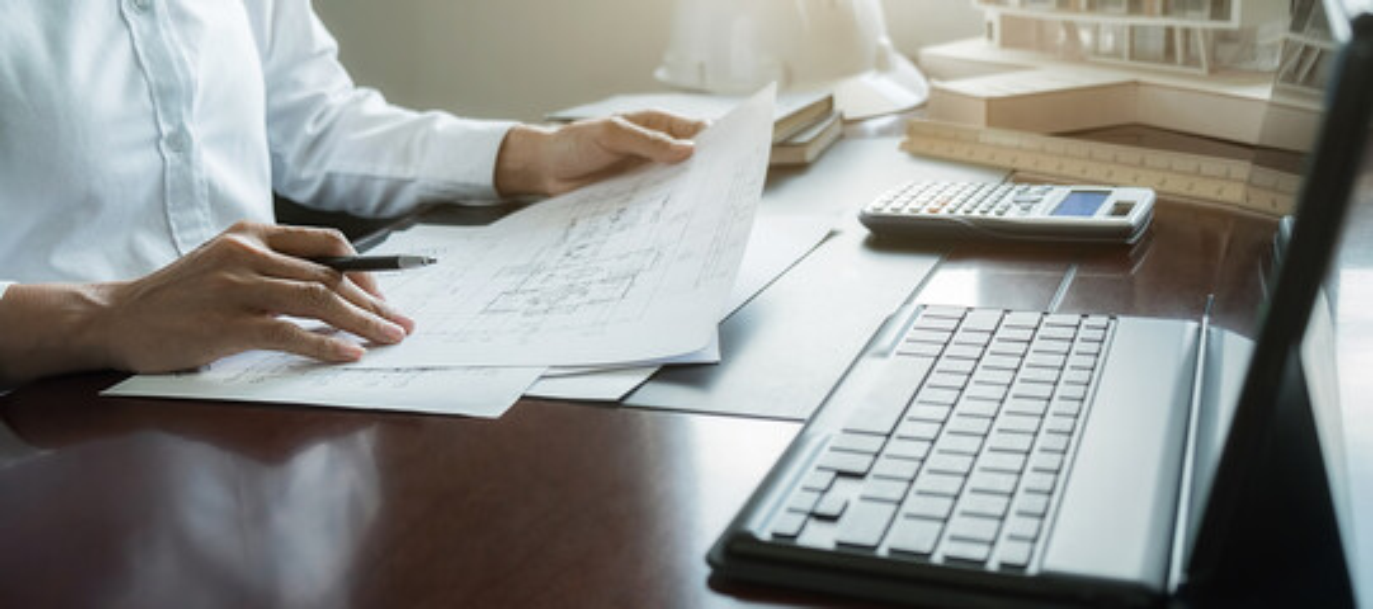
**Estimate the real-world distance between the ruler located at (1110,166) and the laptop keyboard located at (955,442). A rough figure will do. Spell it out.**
Four hundred ninety-nine millimetres

